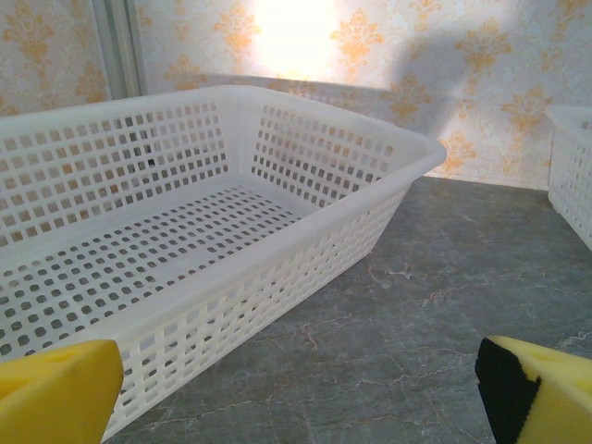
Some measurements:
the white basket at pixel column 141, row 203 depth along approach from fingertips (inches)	10.2
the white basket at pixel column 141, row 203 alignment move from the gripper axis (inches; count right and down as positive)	(-6.1, 2.6)
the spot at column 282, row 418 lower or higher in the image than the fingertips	lower
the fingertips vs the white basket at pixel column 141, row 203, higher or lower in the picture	lower
